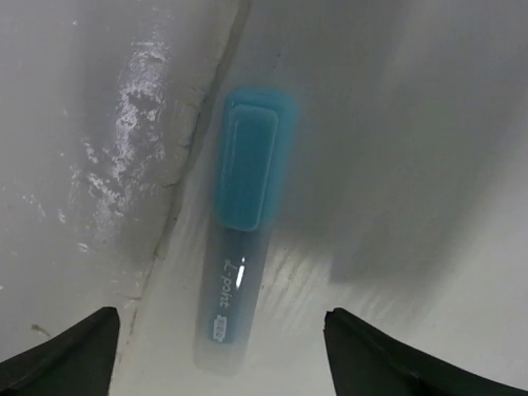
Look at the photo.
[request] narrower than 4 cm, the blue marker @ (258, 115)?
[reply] Yep.
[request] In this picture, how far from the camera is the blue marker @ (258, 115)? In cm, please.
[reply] 13.0 cm.
